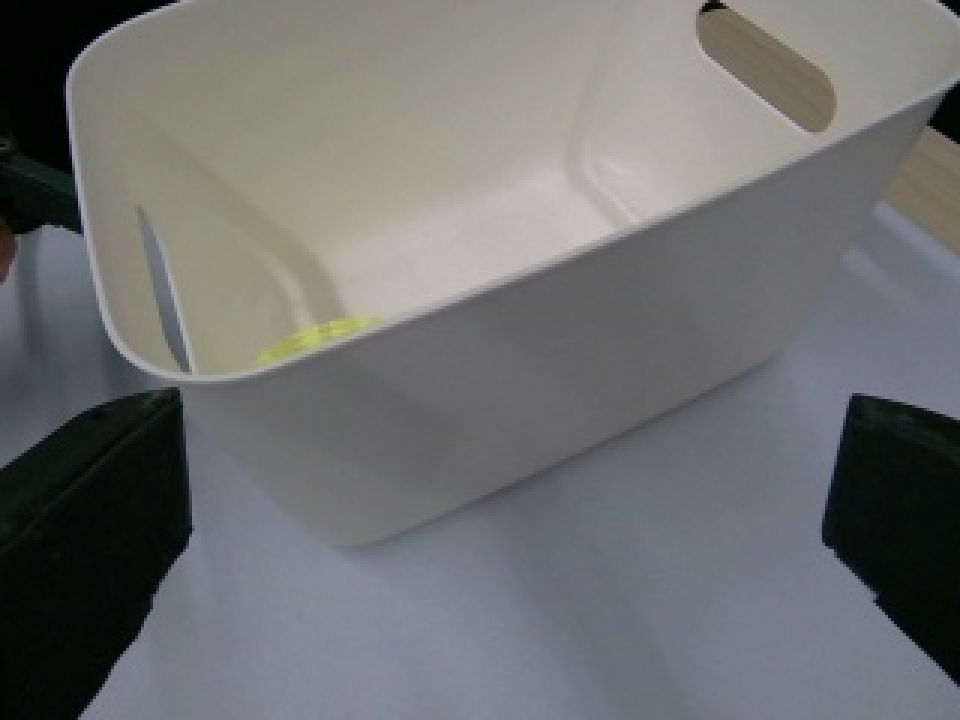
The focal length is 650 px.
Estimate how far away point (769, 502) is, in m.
0.266
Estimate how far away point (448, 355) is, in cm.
16.9
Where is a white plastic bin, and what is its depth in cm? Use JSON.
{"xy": [478, 178], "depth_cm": 36.2}
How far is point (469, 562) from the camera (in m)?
0.266
